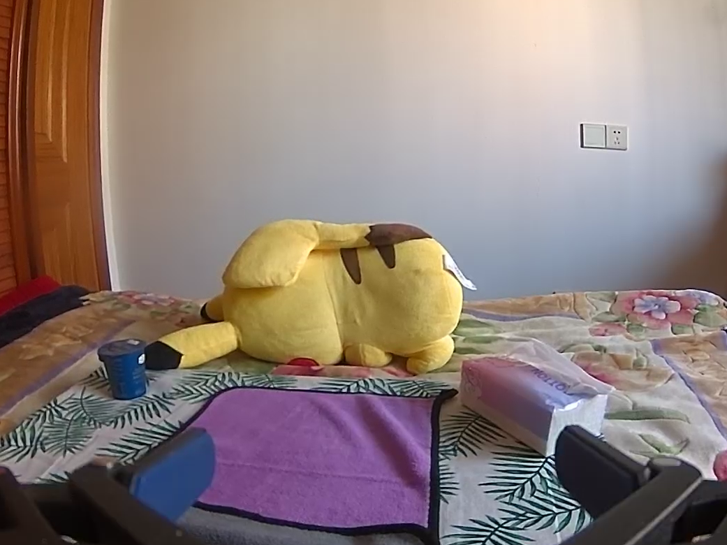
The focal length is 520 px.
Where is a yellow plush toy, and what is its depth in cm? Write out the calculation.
Location: (363, 294)
Edges: (309, 358), (311, 221)
Size in pixels = sqrt((311 - 309)^2 + (358 - 221)^2) = 137 px
True size: about 21.0 cm
Depth = focal length * true size / size in pixels = 520 * 21.0 / 137 = 79.7 cm
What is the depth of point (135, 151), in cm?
178.8
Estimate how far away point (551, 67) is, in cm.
153.9
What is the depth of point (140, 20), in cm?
165.0
